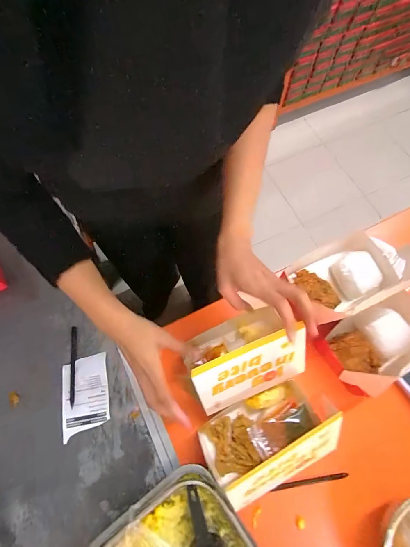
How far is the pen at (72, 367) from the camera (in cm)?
51.6
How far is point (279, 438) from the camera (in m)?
0.37
